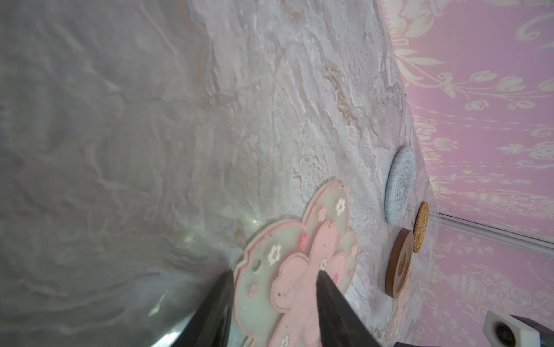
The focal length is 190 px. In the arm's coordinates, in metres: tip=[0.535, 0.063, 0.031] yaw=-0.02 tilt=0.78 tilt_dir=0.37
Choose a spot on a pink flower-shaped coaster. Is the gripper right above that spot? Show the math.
Pink flower-shaped coaster: at (299, 276)
Spot straight below the gripper: (253, 266)
Error right in the picture ≈ 0.039 m
Error up in the picture ≈ -0.025 m
Picture right, in the arm's axes = (cos(yaw), sin(yaw)) = (cos(-0.02), sin(-0.02)) = (1.000, -0.020)
Picture up, in the arm's axes = (-sin(yaw), cos(yaw)) = (0.020, 1.000)
Move = error right * picture right + error up * picture up = 0.039 * (1.000, -0.020) + (-0.025) * (0.020, 1.000) = (0.038, -0.026) m
Target = tip + move = (0.535, 0.063) + (0.038, -0.026) = (0.573, 0.037) m
Length of the move = sqrt(0.038^2 + (-0.026)^2) = 0.046 m
Lined up (within 0.02 m)? 0.046 >= 0.02, so no
